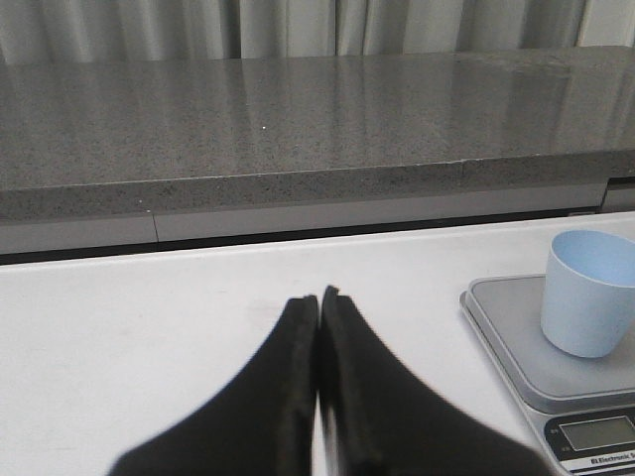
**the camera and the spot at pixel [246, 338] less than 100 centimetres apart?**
Yes.

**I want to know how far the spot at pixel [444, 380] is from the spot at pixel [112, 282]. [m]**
0.361 metres.

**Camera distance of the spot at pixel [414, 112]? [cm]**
74.5 centimetres.

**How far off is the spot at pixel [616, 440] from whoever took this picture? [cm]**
34.4 centimetres.

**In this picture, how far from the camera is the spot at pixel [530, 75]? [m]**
0.938 metres.

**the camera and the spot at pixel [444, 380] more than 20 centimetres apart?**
Yes.

